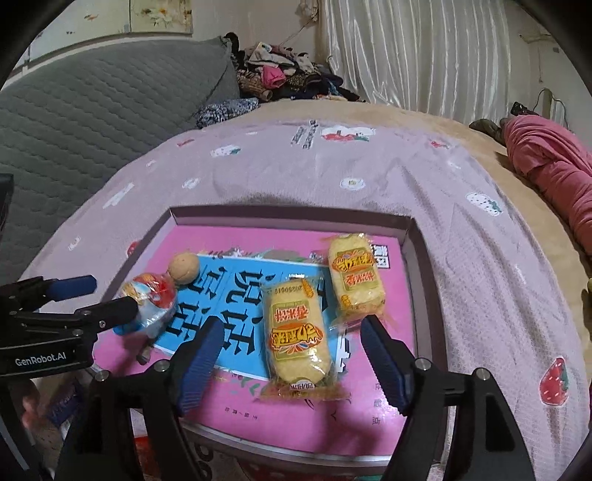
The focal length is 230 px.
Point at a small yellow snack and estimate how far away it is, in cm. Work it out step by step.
Pixel: (358, 288)
Endpoints: (332, 282), (380, 277)
Size in pixels = sqrt((380 - 332)^2 + (282 - 277)^2) = 48 px
Actual size ≈ 3.8 cm
Depth = focal length * actual size / size in pixels = 230 * 3.8 / 48 = 18.2 cm
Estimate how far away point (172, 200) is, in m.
0.328
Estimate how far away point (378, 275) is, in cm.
17.2
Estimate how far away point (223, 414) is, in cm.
12.8
